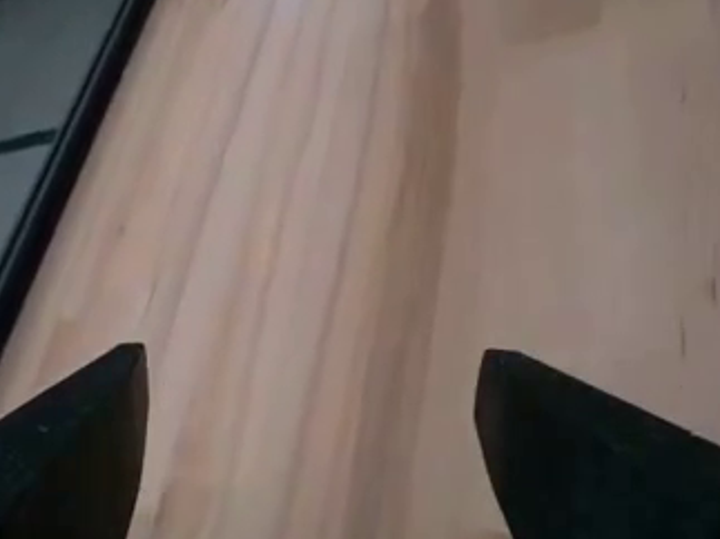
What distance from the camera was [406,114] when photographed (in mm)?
383

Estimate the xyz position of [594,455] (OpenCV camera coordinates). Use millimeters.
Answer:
(24, 20, 81)

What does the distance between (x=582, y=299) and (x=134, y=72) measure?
388 mm

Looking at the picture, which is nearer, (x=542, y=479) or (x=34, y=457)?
(x=34, y=457)

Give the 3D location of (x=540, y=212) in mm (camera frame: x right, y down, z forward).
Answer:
(75, -24, 317)

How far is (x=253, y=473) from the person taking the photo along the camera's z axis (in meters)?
0.303

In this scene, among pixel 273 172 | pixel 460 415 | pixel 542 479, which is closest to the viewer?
pixel 542 479

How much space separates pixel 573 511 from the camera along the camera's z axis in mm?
85

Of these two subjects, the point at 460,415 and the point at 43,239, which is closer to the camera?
the point at 460,415

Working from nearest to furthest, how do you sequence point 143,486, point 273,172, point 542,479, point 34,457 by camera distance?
point 34,457, point 542,479, point 143,486, point 273,172

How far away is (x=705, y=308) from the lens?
0.881ft

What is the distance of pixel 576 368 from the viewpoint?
0.275 m

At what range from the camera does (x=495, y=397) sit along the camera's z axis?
10.3 cm

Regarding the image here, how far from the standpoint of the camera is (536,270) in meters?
0.303

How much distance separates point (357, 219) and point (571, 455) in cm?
27.9

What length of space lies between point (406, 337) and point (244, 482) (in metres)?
0.092

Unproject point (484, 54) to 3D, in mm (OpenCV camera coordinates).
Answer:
(63, -111, 383)

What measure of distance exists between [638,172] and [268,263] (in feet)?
0.565

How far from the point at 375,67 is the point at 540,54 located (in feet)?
0.304

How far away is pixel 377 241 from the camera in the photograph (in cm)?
34.5

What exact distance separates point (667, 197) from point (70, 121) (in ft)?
1.302

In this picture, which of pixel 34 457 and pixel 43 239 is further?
pixel 43 239

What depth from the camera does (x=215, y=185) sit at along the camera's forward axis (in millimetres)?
417
